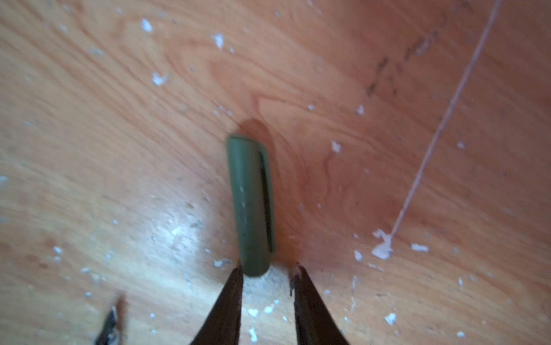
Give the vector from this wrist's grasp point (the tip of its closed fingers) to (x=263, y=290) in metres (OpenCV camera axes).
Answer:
(-0.002, 0.010, 0.006)

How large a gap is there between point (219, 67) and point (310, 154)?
0.05 m

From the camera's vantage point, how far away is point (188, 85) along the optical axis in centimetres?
7.9

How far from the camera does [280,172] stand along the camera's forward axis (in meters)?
0.09

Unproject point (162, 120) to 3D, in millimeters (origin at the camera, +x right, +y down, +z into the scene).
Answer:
(-44, -18, 81)

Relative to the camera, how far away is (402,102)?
0.288ft

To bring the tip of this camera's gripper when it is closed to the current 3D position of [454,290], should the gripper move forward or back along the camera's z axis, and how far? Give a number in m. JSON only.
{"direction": "forward", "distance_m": 0.018}

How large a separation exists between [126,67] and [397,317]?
18.0 cm

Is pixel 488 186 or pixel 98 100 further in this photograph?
pixel 488 186

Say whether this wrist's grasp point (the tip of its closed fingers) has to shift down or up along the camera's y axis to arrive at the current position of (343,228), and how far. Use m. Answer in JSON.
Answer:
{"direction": "up", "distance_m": 0.021}

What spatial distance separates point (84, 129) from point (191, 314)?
0.10 m

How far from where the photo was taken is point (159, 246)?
0.299 feet

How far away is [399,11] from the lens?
8.0 centimetres

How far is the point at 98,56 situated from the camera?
0.243ft

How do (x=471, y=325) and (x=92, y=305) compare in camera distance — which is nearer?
(x=92, y=305)

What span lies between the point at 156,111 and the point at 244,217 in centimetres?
5.5

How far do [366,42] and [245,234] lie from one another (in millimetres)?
92

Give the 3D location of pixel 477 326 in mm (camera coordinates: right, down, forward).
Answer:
(129, 92, 119)

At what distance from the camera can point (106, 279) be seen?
92mm

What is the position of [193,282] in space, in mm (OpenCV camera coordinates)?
(-38, 54, 96)

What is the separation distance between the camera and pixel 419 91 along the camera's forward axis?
0.09 meters

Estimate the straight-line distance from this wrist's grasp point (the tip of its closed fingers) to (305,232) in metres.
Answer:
0.03

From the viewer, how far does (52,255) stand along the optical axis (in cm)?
8.8

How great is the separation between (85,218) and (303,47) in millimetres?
117

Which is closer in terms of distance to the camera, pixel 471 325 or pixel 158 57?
pixel 158 57
